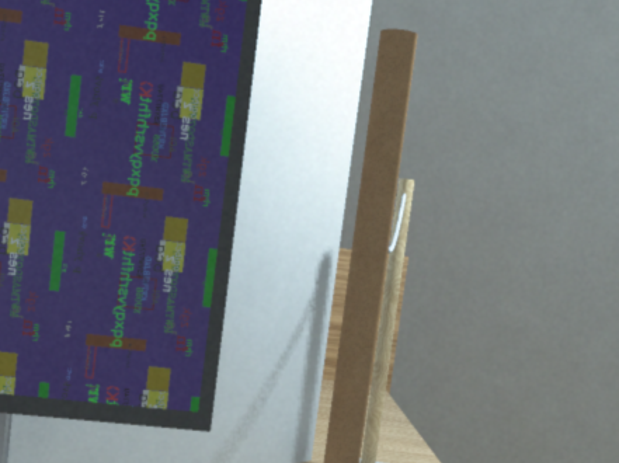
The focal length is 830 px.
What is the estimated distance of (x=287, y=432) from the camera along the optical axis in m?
0.861

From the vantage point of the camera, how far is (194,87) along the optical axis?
18.82 inches

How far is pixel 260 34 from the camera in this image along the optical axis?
2.492 ft

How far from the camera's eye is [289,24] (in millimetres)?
788

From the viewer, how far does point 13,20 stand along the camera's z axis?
1.507ft

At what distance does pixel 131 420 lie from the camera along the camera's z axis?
48.4cm

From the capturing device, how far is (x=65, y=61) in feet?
1.526

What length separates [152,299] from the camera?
481mm
